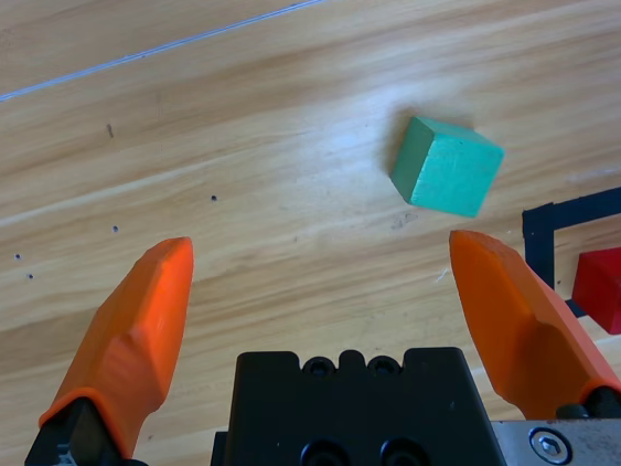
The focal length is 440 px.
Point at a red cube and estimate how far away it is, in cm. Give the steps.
Position in the image: (611, 275)
Edges: (611, 249), (611, 332)
Apparent span = 332 - 249 = 83 px
True span: about 5.6 cm
Depth = focal length * true span / apparent span = 440 * 5.6 / 83 = 29.7 cm
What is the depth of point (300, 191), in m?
0.269
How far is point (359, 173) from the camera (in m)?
0.266
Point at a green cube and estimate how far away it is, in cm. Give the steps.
Position in the image: (447, 165)
Edges: (400, 153), (491, 183)
Apparent span = sqrt((491 - 400)^2 + (183 - 153)^2) = 96 px
True span: about 5.2 cm
Depth = focal length * true span / apparent span = 440 * 5.2 / 96 = 23.8 cm
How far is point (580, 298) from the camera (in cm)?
30.4
